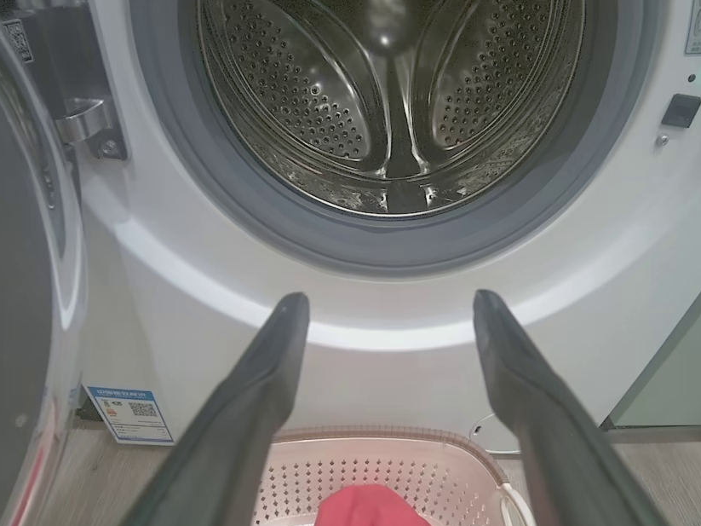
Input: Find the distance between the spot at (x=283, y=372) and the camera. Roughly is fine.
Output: 0.09 meters
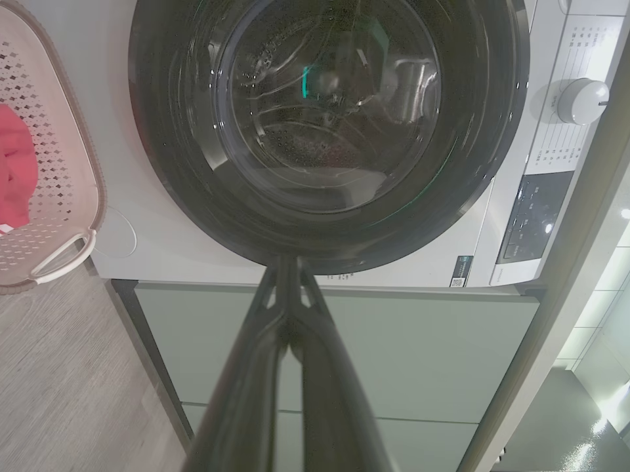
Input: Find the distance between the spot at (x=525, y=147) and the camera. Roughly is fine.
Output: 0.47 meters
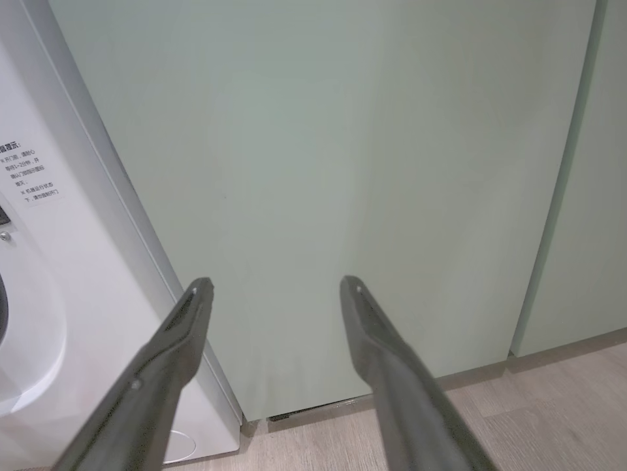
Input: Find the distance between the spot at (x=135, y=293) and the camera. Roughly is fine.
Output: 0.31 meters
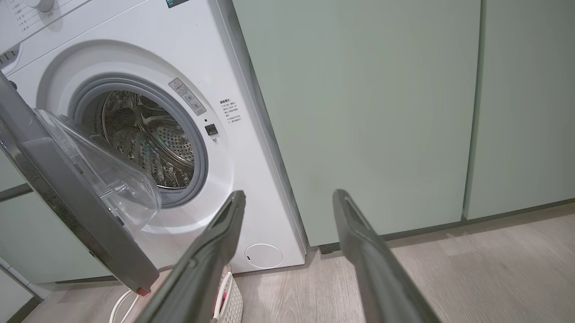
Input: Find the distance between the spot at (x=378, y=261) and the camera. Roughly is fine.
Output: 0.07 meters
